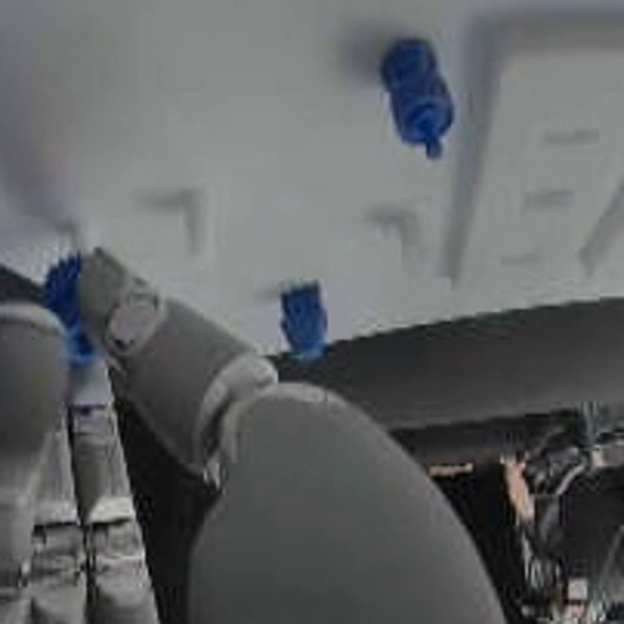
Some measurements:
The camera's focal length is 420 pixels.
From where the camera sits, does the point at (492, 291) lie nearer than the point at (72, 63)?
[1] Yes
[2] No
2
How far do you reckon the point at (60, 245) is from the point at (347, 16)?
[1] 39.7 cm
[2] 16.8 cm
[3] 25.8 cm
[4] 10.9 cm
4
Work out how far the point at (196, 131) is from the camera's viewpoint.
[1] 10.8 cm
[2] 21.8 cm
[3] 7.6 cm
[4] 15.3 cm
1
distance camera the point at (183, 220)
[1] 27.5 cm
[2] 107.7 cm
[3] 13.9 cm
[4] 54.4 cm
3
